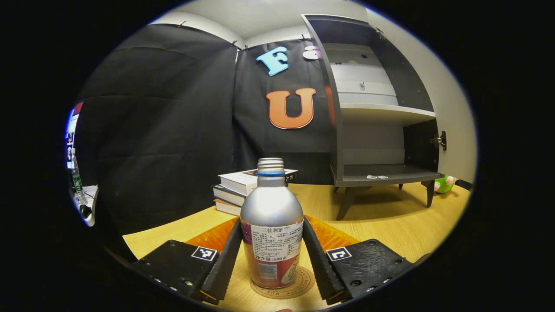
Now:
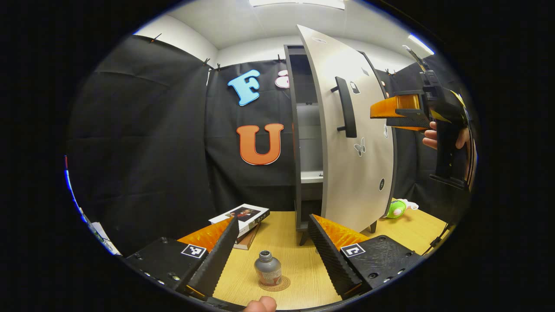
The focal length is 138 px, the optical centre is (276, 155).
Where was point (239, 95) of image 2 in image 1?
[268, 66]
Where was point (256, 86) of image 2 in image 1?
[285, 58]
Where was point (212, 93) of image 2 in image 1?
[241, 67]
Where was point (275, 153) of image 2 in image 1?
[307, 116]
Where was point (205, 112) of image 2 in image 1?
[234, 83]
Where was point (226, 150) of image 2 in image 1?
[254, 115]
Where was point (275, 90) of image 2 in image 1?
[304, 61]
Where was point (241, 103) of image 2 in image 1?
[270, 73]
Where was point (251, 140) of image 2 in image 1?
[281, 104]
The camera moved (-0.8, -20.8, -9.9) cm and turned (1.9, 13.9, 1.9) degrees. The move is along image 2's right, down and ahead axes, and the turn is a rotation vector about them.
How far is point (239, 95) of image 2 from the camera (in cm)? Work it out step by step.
Match in image 1: (268, 66)
Lens distortion: too large to triangulate
Depth by eye ≈ 92.8 cm
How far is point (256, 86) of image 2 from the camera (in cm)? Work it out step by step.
Match in image 1: (285, 58)
Lens distortion: too large to triangulate
Depth by eye ≈ 93.6 cm
